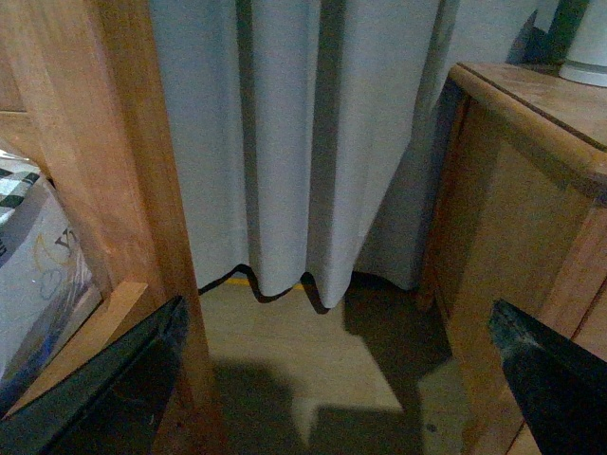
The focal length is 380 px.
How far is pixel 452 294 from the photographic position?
61.9cm

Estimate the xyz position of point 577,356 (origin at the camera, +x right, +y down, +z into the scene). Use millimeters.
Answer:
(56, 25, 77)

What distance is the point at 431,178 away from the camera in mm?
721

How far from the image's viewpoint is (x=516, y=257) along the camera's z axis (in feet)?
1.325

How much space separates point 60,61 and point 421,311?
81.2 centimetres

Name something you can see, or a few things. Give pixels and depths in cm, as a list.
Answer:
- wooden post (104, 189): 28.6 cm

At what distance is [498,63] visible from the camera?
1.913 feet

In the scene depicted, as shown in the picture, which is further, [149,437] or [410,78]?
[410,78]

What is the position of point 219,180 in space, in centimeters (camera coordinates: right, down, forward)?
(-16.0, -10.1, 72.6)

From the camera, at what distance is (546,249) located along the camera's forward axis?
0.342 meters

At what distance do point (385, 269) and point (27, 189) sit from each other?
2.477ft

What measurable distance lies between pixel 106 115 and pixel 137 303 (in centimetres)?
15.7

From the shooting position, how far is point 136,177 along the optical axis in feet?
0.926

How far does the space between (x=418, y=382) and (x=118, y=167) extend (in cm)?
64.4

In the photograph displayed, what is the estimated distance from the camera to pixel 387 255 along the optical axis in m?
0.870

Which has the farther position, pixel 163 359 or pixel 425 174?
pixel 425 174

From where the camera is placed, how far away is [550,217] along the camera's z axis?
34.0 centimetres

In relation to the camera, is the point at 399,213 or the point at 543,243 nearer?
the point at 543,243
